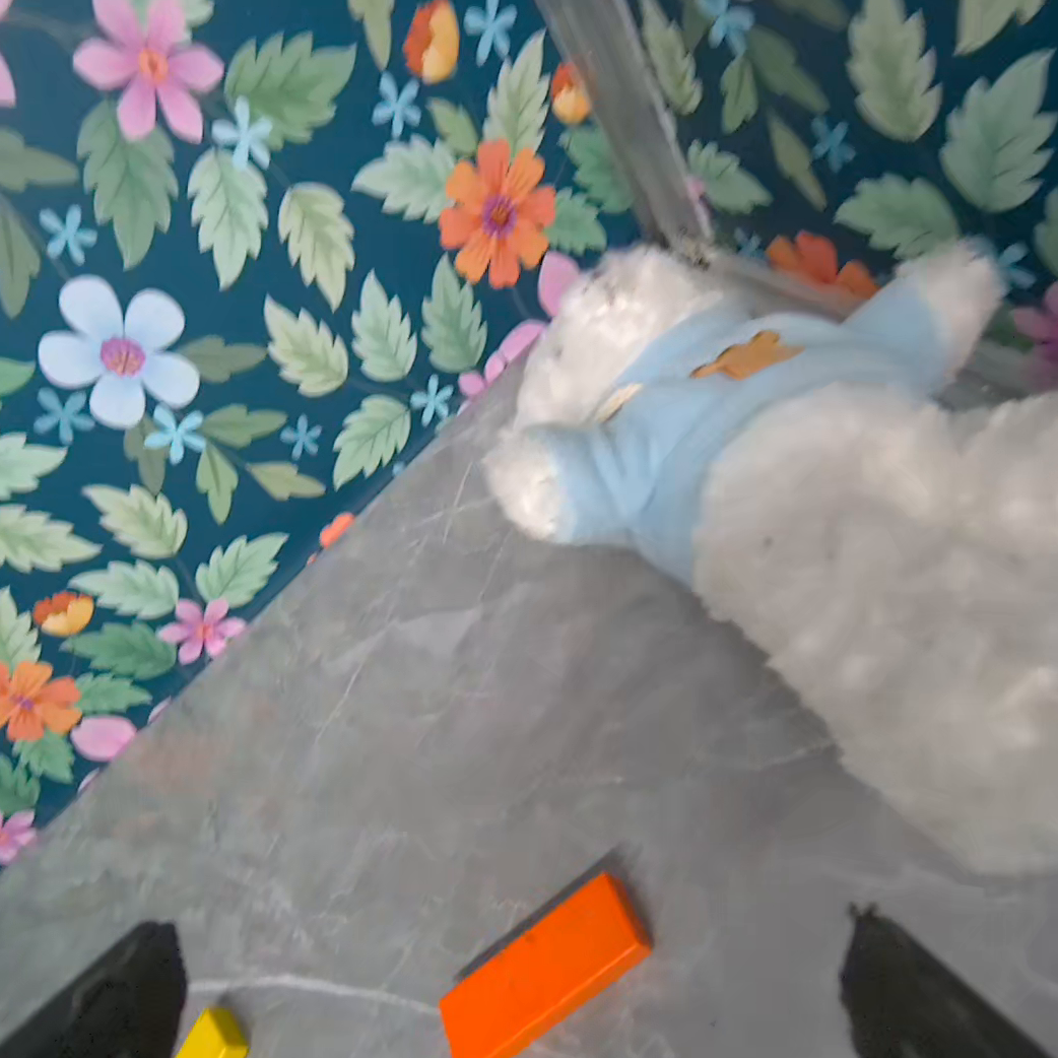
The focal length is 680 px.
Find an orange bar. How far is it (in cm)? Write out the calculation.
Position in the image: (582, 945)
Endpoints: (450, 1049), (630, 908)
Apparent size = sqrt((630 - 450)^2 + (1049 - 908)^2) = 229 px
Actual size: about 9.0 cm
Distance from the camera = focal length * actual size / apparent size = 680 * 9.0 / 229 = 26.7 cm
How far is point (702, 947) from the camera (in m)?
0.254
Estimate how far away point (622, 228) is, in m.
0.488
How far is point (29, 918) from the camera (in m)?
0.501
